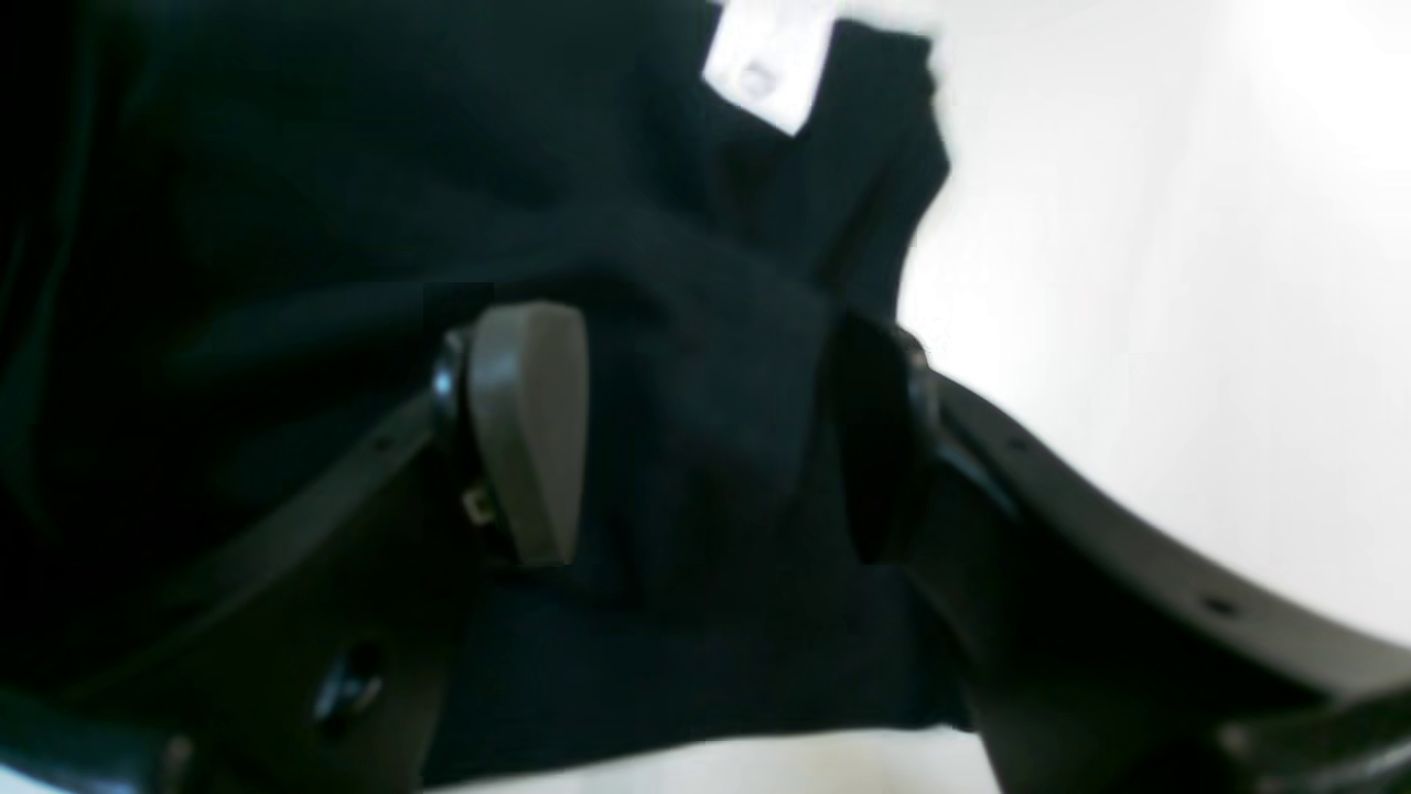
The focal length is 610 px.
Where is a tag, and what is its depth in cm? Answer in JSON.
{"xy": [771, 60], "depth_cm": 20.2}
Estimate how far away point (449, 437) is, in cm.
8.1
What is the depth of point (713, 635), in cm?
19.0
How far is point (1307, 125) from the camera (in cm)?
24.6
